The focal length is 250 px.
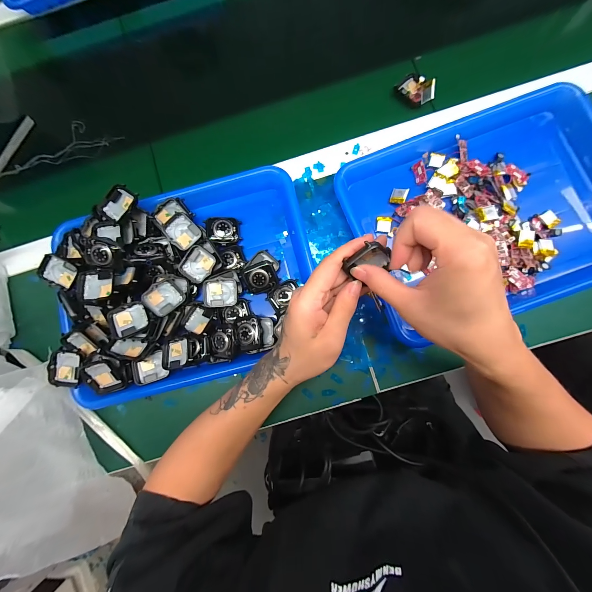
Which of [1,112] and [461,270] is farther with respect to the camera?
[1,112]

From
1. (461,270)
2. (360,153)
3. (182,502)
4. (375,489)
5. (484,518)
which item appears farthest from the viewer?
(360,153)

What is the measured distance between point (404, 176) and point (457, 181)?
64mm

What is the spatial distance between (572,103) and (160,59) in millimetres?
652

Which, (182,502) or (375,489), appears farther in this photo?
(375,489)

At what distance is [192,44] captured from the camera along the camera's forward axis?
47.6 cm

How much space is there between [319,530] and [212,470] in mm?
129

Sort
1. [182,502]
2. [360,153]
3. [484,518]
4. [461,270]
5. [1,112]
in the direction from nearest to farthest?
[461,270] → [484,518] → [182,502] → [360,153] → [1,112]

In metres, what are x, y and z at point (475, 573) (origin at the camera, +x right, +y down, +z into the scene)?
(0.139, 0.215, 0.193)

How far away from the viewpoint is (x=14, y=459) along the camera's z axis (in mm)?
274

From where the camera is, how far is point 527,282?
1.008ft

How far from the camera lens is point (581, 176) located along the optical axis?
0.330 meters

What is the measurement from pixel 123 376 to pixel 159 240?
178mm

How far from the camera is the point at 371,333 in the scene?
0.327m

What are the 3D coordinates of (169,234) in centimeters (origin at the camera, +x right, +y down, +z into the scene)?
(-16.2, -7.9, 32.1)

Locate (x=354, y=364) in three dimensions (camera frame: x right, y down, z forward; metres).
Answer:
(0.075, 0.088, 0.323)

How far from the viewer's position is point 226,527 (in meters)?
0.259

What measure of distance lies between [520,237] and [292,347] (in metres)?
0.308

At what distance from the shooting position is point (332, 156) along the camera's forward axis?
35.3 centimetres

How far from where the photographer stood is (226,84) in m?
0.534

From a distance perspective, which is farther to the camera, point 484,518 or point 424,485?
point 424,485

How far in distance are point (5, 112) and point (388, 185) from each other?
35.21 inches

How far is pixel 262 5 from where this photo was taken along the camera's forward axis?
46.3 cm
